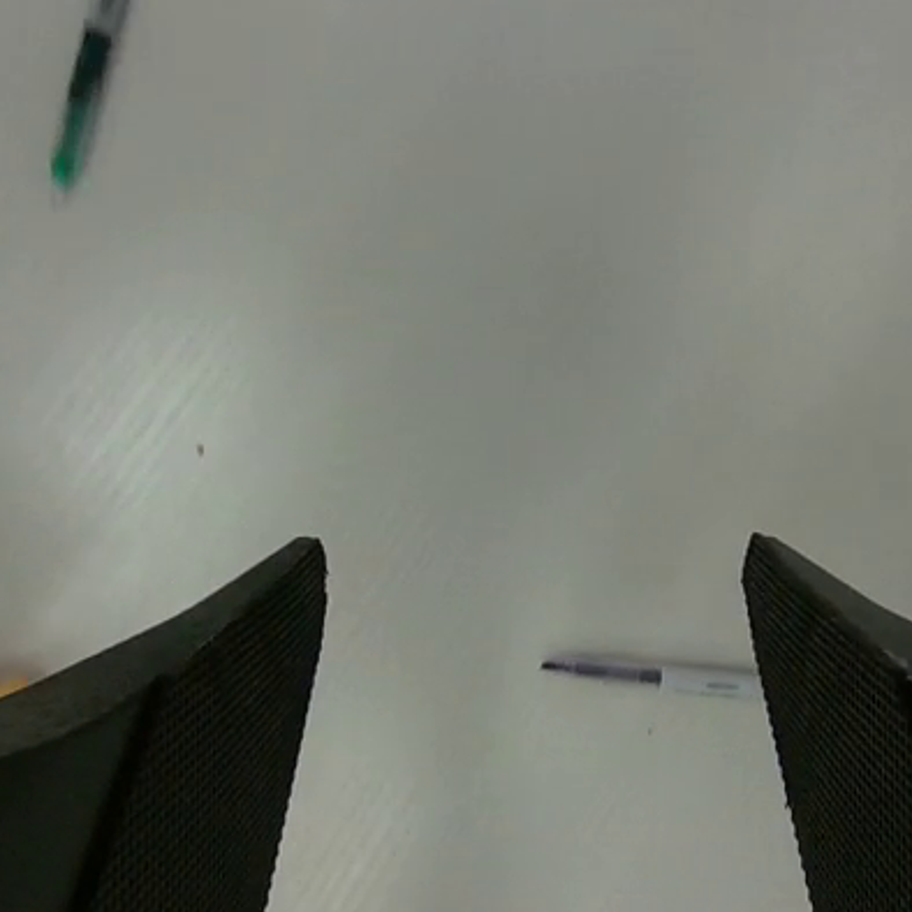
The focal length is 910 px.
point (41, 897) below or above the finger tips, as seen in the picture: below
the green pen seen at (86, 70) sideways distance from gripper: 15.9 cm to the left
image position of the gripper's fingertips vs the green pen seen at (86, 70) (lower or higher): lower
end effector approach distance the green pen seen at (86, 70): 22.8 cm
